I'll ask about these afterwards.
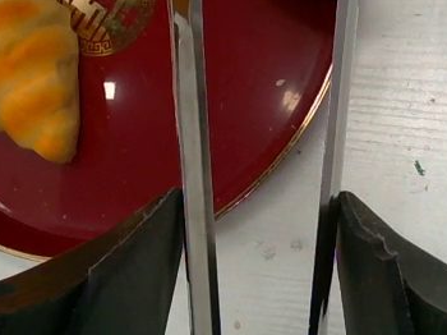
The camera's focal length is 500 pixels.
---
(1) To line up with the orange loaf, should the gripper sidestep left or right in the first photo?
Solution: Left.
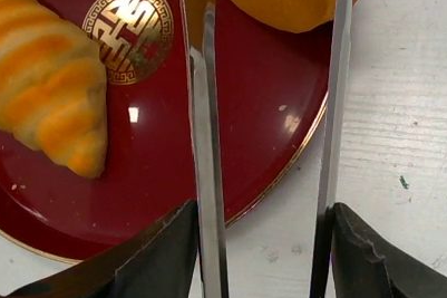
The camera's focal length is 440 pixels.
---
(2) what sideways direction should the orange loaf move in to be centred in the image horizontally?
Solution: Right.
